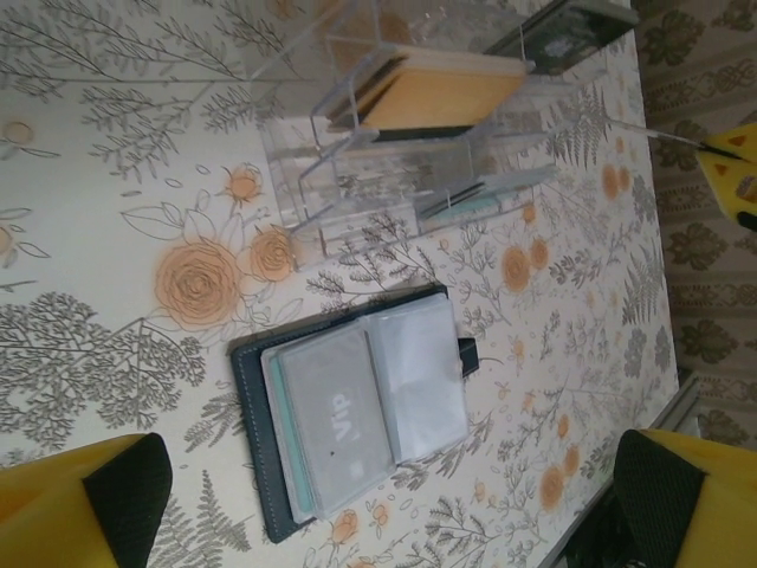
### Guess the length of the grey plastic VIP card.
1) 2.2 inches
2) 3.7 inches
2) 3.7 inches

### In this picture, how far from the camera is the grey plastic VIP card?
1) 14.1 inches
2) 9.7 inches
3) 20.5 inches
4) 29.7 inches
2) 9.7 inches

